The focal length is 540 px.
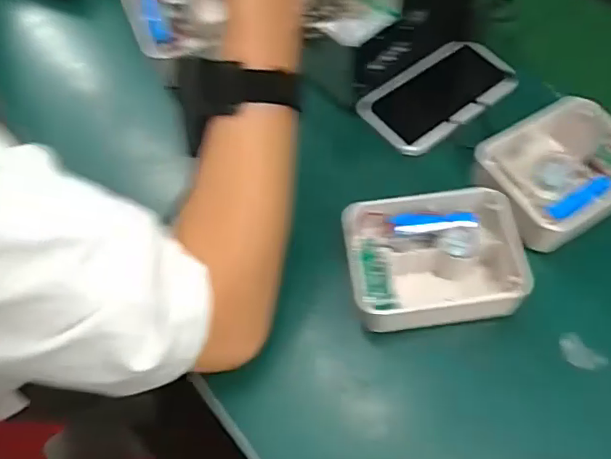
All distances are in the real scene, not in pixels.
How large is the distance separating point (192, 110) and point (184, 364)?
178 mm

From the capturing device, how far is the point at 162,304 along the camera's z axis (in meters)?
0.324

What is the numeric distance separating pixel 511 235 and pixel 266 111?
0.205 meters

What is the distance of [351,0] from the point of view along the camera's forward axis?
48.1cm

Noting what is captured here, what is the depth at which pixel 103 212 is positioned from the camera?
30.8 centimetres

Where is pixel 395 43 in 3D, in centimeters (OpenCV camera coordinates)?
(8.6, -17.1, 50.8)

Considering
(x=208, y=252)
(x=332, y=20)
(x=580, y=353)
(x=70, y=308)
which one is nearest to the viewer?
(x=70, y=308)

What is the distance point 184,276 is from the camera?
330mm

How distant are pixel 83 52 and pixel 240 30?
318mm

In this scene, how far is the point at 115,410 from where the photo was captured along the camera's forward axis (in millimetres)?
998

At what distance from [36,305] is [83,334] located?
0.095 ft

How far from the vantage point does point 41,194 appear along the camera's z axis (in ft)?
0.962

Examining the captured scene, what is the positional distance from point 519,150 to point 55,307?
1.252 ft

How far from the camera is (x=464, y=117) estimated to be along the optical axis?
0.505 m

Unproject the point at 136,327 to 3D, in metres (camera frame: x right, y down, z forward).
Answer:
(-0.095, 0.057, 0.320)

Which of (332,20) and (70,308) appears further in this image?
(332,20)

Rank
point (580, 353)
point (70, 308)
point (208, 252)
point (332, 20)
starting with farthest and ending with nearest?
point (332, 20) → point (580, 353) → point (208, 252) → point (70, 308)

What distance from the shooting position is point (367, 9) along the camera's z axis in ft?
1.573

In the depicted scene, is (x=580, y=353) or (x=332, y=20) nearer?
(x=580, y=353)

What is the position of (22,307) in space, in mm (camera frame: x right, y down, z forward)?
(-147, 42, 303)

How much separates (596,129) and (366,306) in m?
0.265

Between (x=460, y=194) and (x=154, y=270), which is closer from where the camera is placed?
(x=154, y=270)

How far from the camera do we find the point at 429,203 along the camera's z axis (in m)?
0.435
